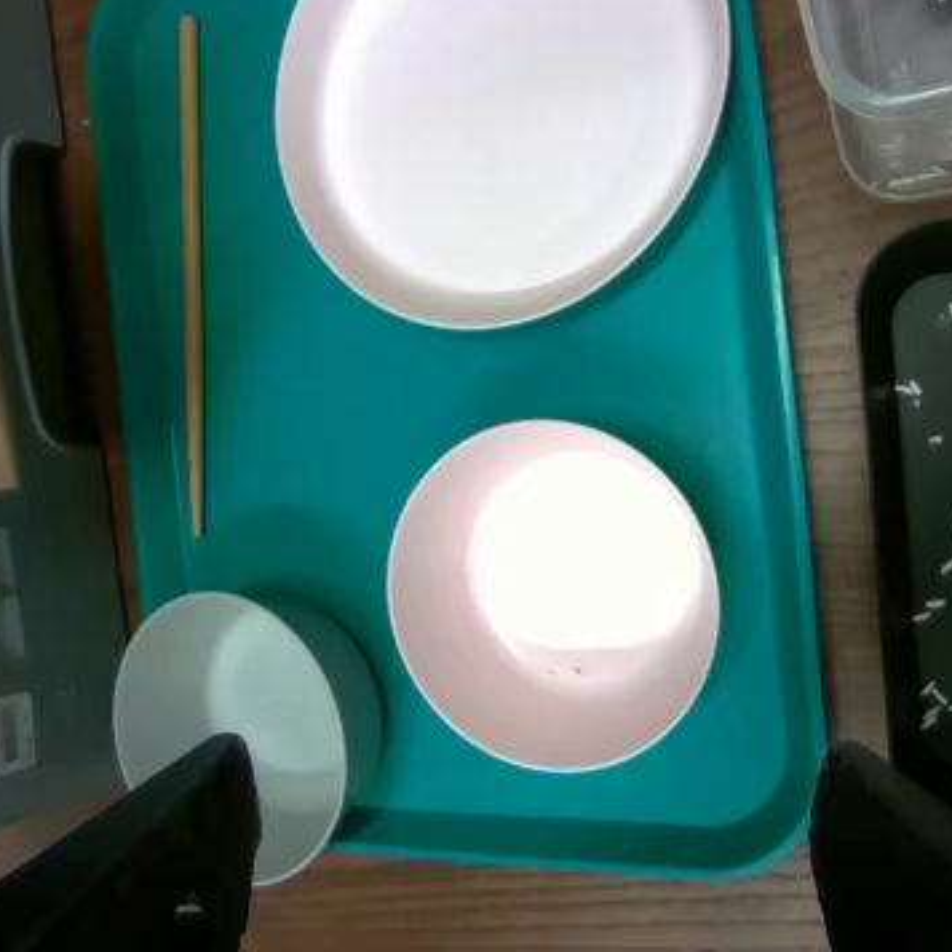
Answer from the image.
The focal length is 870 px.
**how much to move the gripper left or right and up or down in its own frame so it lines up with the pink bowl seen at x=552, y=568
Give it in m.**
0.01 to the right; 0.10 down

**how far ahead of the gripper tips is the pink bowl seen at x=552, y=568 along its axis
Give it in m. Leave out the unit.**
0.22

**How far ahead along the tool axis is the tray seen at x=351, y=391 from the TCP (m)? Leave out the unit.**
0.28

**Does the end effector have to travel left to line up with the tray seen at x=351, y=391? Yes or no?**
Yes

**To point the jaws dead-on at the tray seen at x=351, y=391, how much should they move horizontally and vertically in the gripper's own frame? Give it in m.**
0.08 to the left; 0.05 down

